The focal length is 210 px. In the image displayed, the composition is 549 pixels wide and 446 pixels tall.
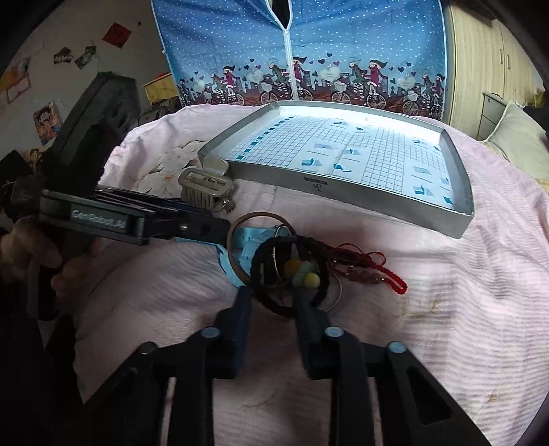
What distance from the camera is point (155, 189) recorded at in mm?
273

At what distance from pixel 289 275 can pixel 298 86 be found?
1.017 m

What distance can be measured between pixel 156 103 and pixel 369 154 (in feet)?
5.265

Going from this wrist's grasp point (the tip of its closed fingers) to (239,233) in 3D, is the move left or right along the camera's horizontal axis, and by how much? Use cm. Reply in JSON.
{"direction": "left", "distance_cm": 2.6}

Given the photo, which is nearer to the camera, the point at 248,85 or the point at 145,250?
the point at 145,250

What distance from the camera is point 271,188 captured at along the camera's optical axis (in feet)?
0.752

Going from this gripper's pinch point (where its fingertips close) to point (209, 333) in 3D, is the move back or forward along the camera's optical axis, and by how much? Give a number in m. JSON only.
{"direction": "back", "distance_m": 0.054}

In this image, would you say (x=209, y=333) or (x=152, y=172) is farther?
(x=152, y=172)

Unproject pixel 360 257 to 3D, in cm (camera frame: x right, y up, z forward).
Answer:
(6.9, -1.4, 15.1)

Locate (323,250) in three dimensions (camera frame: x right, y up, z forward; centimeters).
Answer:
(3.6, -0.8, 14.3)

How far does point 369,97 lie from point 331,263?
3.194 feet

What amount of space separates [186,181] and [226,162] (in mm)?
50

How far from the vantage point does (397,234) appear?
161 millimetres

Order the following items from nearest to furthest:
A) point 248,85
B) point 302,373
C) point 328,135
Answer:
point 302,373 < point 328,135 < point 248,85

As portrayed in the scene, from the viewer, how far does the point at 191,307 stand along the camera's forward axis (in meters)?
0.131

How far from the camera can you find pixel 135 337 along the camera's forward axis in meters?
0.110

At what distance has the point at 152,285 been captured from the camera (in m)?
0.138

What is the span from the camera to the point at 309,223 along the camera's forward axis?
0.183m

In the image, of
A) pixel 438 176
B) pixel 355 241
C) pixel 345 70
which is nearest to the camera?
pixel 355 241

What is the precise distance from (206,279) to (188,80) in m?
1.301

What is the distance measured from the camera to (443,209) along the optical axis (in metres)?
0.136

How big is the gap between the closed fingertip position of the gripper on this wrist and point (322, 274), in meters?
0.037

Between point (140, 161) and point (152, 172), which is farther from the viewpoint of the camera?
point (140, 161)

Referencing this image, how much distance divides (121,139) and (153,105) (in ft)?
5.131

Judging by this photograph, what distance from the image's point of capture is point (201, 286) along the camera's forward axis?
14.3 cm

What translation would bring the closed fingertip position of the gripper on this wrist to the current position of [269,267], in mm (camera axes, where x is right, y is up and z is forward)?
(-2, 18, 8)

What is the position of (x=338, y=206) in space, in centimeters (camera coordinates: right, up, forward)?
(6.3, 3.0, 18.8)
